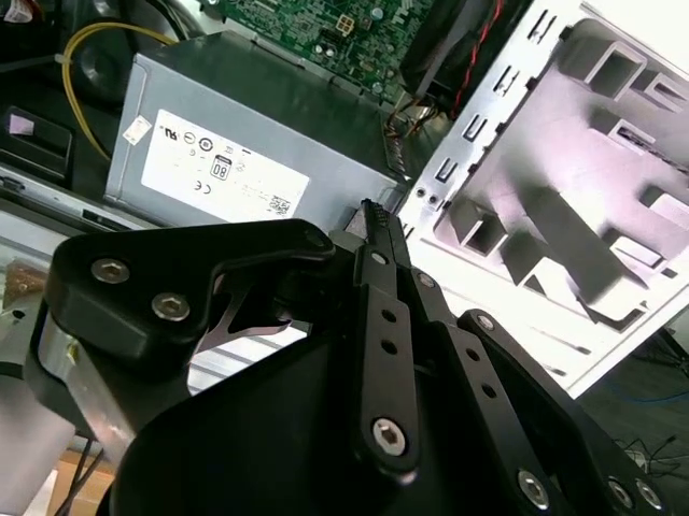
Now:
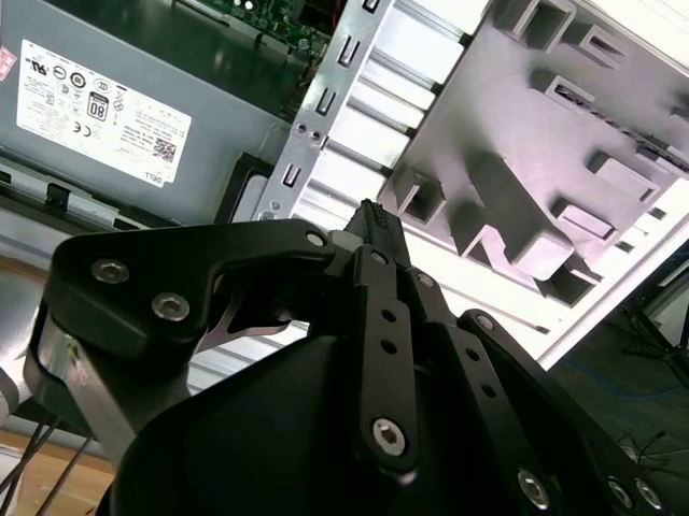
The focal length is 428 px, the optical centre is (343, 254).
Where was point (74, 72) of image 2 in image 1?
[203, 137]
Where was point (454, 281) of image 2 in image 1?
[502, 305]
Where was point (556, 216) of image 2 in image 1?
[608, 247]
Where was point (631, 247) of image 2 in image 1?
[675, 274]
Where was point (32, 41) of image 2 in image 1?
[168, 110]
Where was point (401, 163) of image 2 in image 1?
[459, 196]
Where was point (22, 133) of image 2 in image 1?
[145, 191]
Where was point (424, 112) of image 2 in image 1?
[485, 149]
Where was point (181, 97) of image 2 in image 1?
[302, 160]
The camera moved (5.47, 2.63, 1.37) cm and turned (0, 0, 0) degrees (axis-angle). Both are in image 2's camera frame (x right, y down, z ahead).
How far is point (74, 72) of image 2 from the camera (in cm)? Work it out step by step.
Match in image 1: (203, 137)
Lens distortion: small
Without the rotation = (203, 137) rotated by (0, 0, 0) degrees = (203, 137)
Shift in x = 203 - 74 = 129 px
Pixels from centre = 203 - 343 = -140 px
Depth = (focal length × move right - pixels from centre × move ahead) / shift = (428 × 5.47 - (-140) × 1.37) / 129 = (2341.16 - (-191.8)) / 129 = 2532.96 / 129 = 19.6 cm
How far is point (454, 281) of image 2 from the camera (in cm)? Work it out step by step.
Match in image 1: (502, 305)
Lens distortion: small
Without the rotation = (502, 305) rotated by (0, 0, 0) degrees = (502, 305)
Shift in x = 502 - 454 = 48 px
Pixels from centre = 502 - 343 = 159 px
Depth = (focal length × move right - pixels from centre × move ahead) / shift = (428 × 5.47 - 159 × 1.37) / 48 = (2341.16 - 217.83) / 48 = 2123.33 / 48 = 44.2 cm
